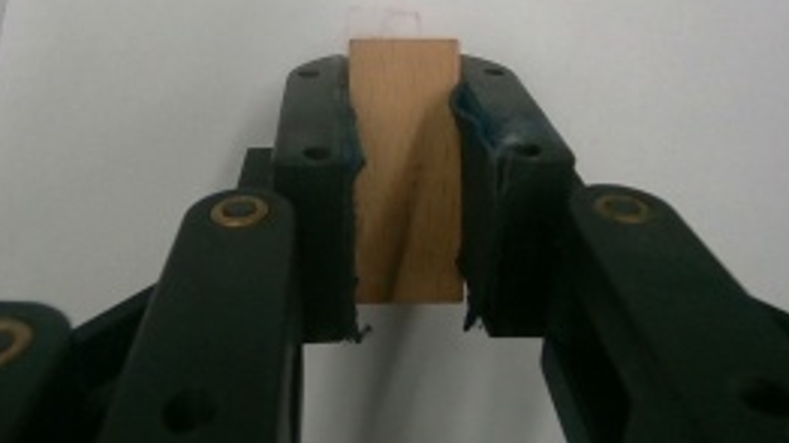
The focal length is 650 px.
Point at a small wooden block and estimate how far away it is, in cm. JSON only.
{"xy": [408, 173], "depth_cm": 9.7}
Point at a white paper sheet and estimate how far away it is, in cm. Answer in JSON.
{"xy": [627, 97], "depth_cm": 11.2}
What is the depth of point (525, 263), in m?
0.08
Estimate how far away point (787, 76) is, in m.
0.11
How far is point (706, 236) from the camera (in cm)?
11.2
